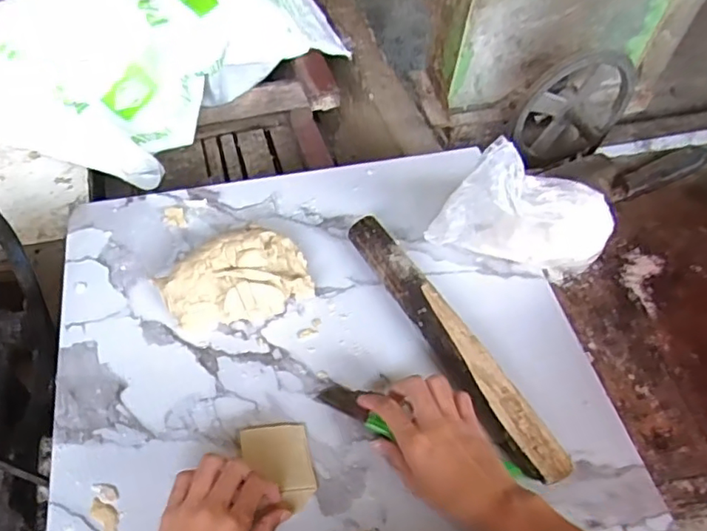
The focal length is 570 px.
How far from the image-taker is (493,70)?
1.044 metres

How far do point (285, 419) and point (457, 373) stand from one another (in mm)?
158

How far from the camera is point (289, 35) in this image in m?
1.116

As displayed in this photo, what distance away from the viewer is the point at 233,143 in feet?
4.373

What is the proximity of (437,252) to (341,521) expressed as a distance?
304 mm

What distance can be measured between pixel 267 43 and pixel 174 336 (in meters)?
0.731

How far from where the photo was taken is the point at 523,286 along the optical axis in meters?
0.607

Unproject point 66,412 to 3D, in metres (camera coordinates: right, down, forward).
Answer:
(-0.265, 0.135, 0.488)

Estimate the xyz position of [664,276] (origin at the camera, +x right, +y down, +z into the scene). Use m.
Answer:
(0.314, 0.018, 0.638)

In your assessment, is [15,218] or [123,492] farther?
[15,218]

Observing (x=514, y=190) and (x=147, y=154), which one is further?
(x=147, y=154)

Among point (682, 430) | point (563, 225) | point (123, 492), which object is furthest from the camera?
point (563, 225)

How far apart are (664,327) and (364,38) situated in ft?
3.022

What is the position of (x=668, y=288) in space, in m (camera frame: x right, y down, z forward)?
(0.315, 0.029, 0.631)

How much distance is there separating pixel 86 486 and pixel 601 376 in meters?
0.475

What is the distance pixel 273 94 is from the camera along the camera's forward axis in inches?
47.79

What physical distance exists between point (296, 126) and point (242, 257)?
0.783m

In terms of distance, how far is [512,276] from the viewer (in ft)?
2.021

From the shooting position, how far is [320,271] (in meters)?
0.619

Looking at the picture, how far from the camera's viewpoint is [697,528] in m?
0.811

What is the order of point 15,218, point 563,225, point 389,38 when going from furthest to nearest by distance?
point 389,38 → point 15,218 → point 563,225

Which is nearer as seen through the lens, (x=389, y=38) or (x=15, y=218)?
(x=15, y=218)

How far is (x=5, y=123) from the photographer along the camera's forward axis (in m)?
0.990
